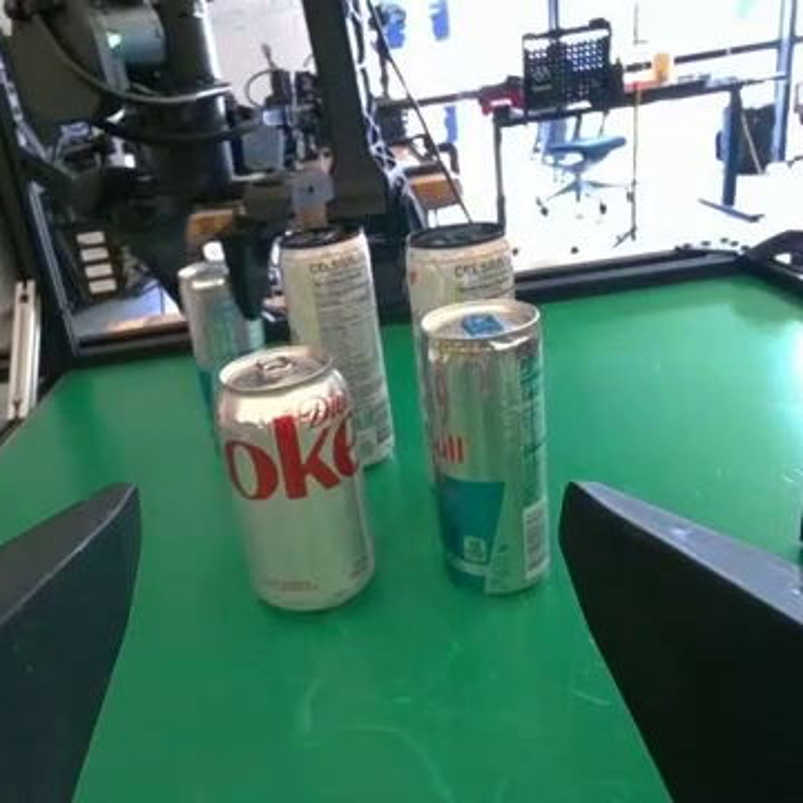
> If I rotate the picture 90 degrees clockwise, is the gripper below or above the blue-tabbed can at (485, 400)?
above
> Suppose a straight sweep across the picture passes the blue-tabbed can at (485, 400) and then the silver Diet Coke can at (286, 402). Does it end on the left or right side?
left
